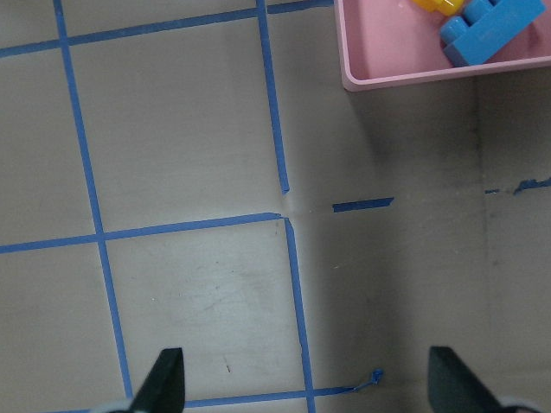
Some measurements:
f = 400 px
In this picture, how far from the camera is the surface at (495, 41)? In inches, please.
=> around 16.7in
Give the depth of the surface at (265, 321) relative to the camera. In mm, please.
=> around 515mm
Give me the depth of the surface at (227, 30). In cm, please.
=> around 47.0cm
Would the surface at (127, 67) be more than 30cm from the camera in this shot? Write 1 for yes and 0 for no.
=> 1
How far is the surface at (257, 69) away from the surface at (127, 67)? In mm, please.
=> around 156mm
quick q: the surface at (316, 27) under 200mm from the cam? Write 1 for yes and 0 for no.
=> 0
